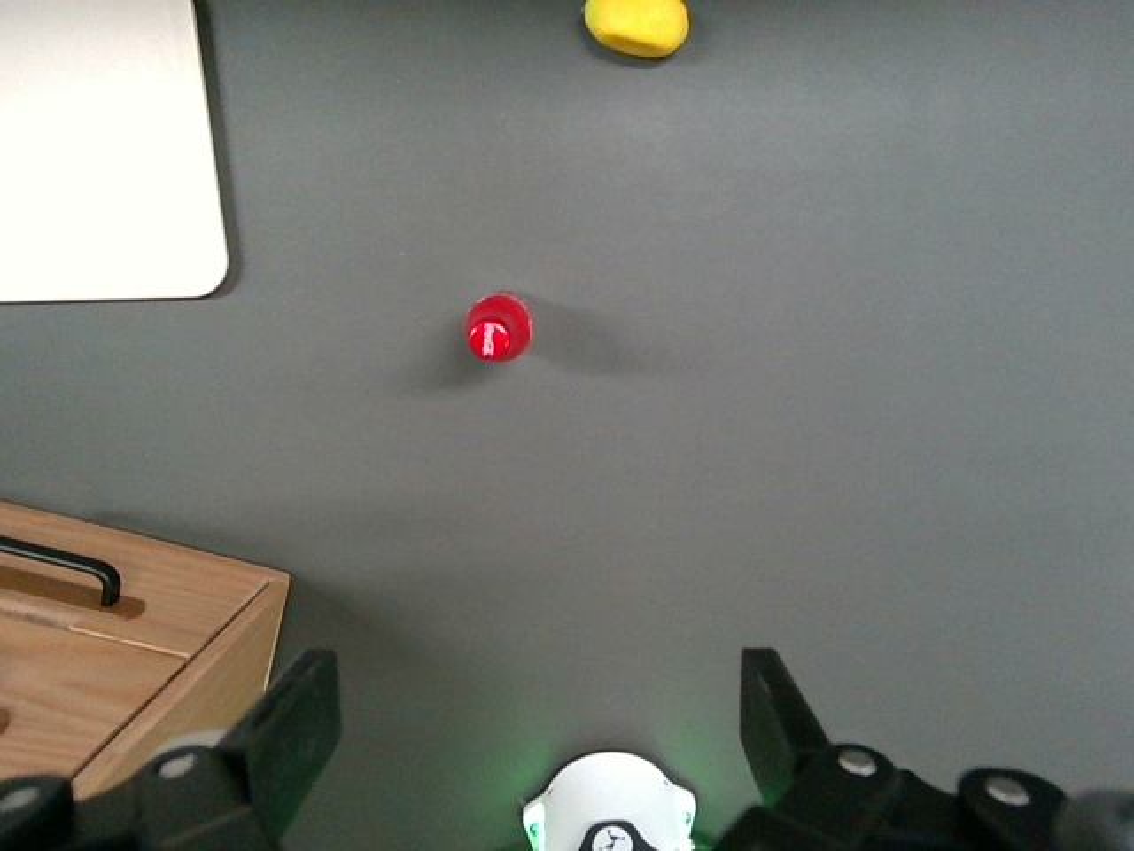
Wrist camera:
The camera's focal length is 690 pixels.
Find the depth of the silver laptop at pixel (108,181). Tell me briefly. Looks like 0.58m.
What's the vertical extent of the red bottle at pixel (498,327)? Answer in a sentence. It stands 0.17m high.
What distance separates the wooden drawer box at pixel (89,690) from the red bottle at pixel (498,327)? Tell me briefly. Roughly 0.39m in a straight line.
